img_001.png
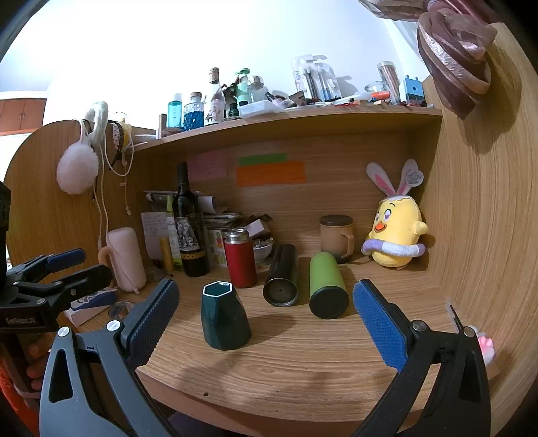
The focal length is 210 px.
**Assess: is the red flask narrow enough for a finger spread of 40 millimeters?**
No.

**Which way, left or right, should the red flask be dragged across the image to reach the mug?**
Right.

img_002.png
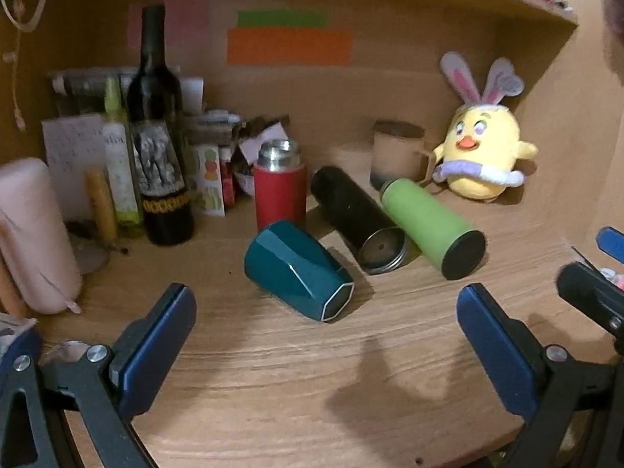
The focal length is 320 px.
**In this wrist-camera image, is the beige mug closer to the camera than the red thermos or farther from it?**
Farther.

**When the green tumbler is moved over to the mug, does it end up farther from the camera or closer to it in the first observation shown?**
Farther.

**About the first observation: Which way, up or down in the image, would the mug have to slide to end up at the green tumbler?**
Down.

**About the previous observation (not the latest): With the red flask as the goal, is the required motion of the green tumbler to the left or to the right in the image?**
Left.

